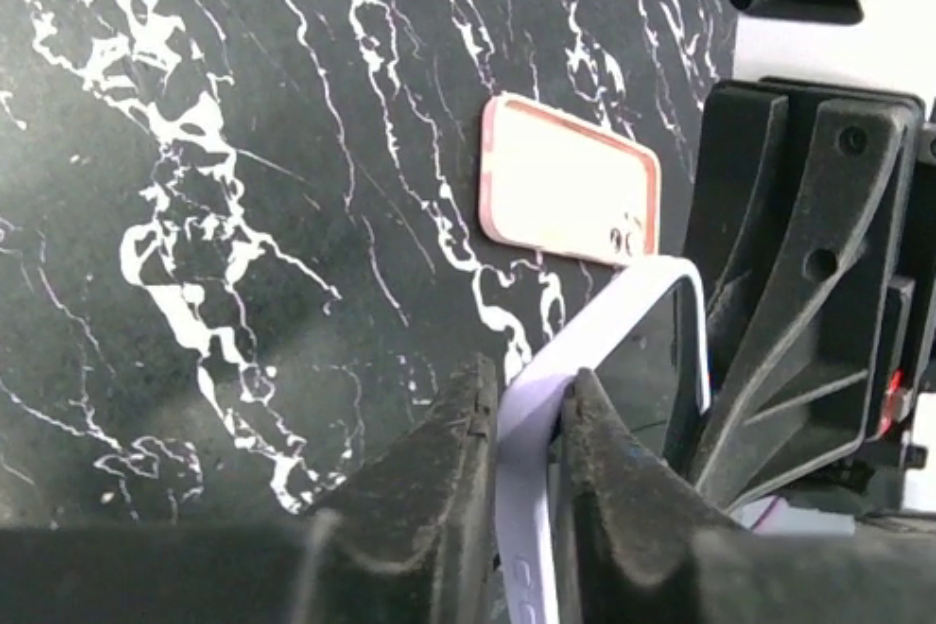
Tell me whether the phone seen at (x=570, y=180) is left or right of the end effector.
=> Right.
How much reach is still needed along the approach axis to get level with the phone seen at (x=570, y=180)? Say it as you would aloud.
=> Twenty-six centimetres.
